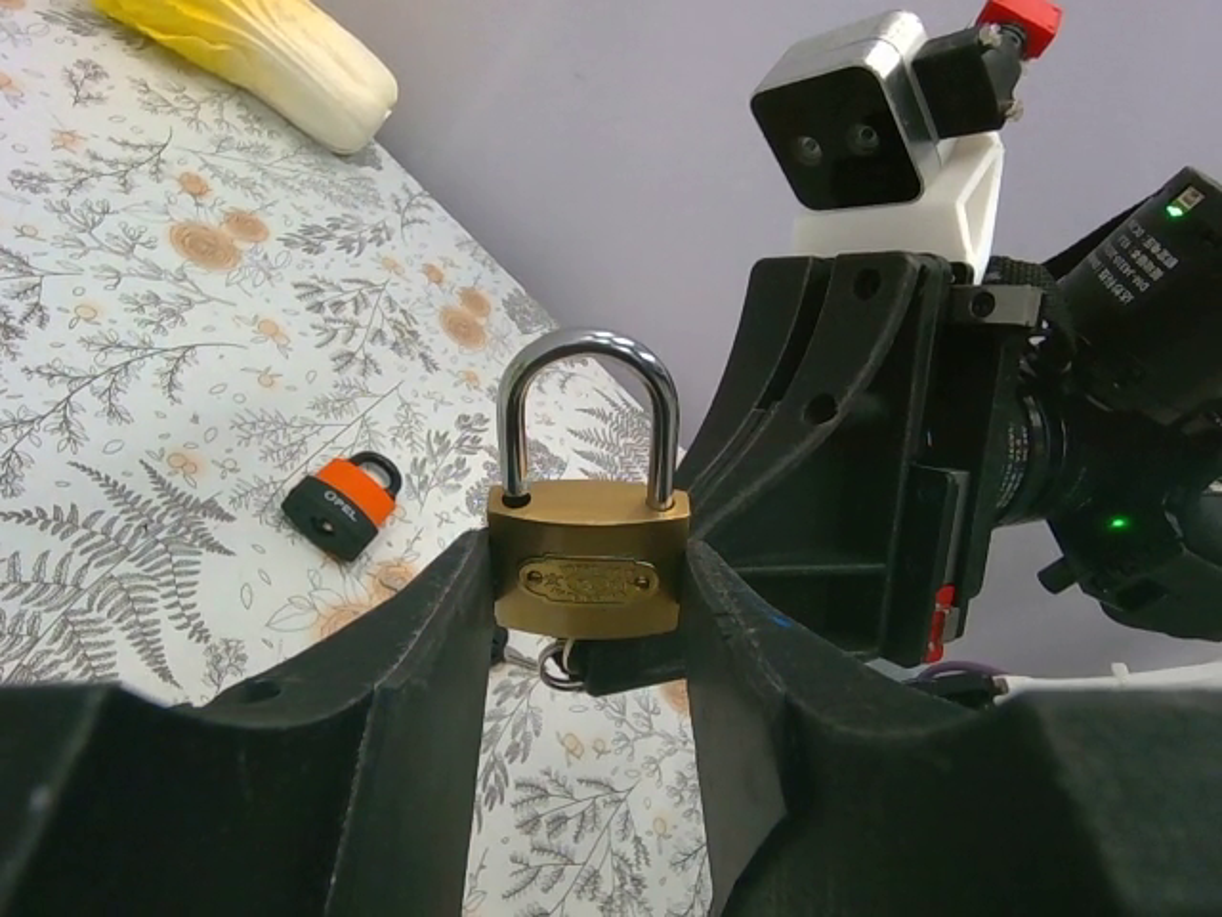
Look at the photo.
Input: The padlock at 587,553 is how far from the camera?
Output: around 0.136 m
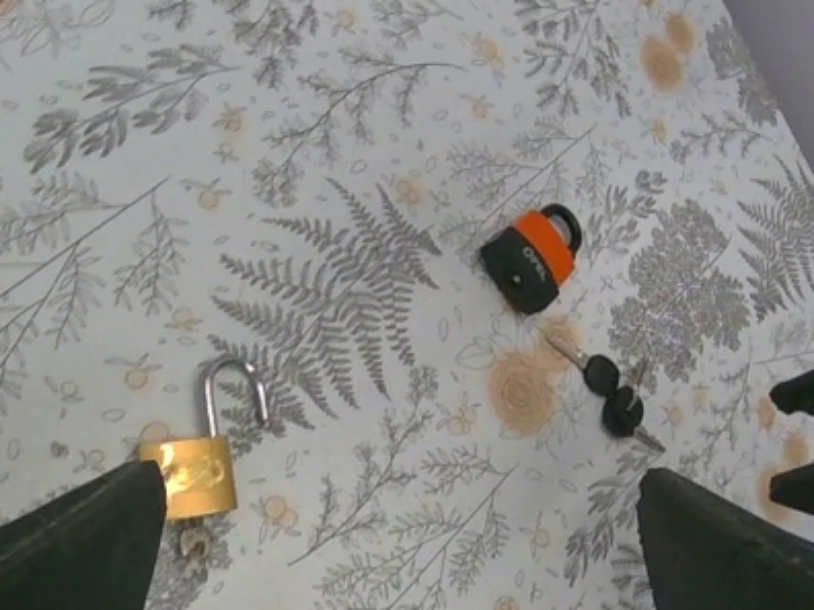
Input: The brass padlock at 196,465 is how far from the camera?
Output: around 0.322 m
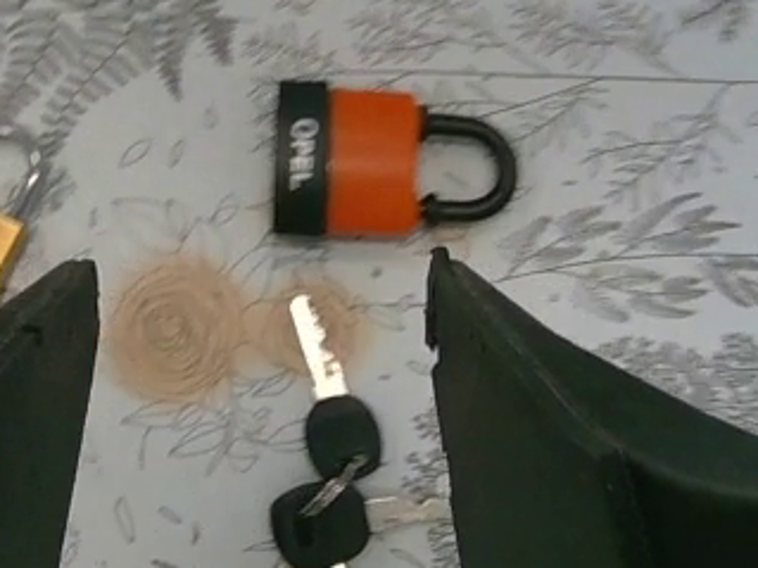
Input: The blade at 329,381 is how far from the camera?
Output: around 0.275 m
